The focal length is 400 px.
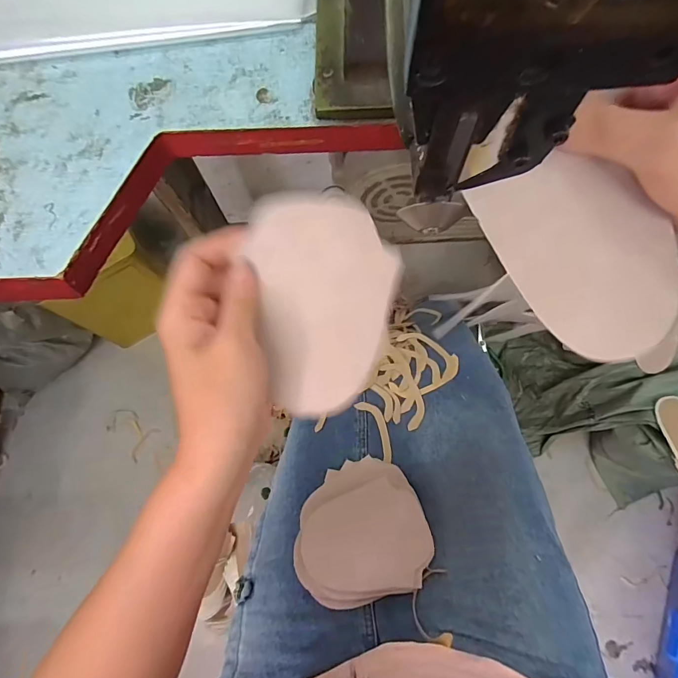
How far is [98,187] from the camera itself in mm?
366

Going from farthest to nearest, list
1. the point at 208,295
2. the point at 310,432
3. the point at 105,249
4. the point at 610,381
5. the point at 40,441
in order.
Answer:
the point at 40,441 → the point at 610,381 → the point at 310,432 → the point at 105,249 → the point at 208,295

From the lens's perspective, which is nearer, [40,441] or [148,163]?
[148,163]

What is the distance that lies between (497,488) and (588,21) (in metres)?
0.407

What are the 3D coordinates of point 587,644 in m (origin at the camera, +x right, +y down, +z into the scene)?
(0.232, 0.285, 0.371)

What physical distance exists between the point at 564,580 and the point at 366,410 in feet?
0.848

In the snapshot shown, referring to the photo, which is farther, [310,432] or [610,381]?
[610,381]

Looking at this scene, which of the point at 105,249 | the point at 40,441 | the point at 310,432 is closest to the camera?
the point at 105,249

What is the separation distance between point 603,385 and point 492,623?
0.699 m

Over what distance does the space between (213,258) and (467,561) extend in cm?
37.0

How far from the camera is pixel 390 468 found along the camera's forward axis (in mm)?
439

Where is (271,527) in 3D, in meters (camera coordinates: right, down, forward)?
(-0.074, 0.208, 0.440)

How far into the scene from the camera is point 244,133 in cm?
39.2

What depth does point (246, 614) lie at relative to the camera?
401 millimetres

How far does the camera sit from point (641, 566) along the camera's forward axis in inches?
34.93

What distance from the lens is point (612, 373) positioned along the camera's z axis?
0.871 meters

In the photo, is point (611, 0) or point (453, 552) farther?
point (453, 552)

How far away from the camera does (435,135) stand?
0.138 metres

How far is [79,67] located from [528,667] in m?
0.712

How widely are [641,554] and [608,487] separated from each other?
0.149m

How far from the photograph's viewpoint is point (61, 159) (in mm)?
375

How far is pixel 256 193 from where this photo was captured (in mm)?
974

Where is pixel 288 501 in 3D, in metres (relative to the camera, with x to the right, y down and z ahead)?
(-0.056, 0.181, 0.444)
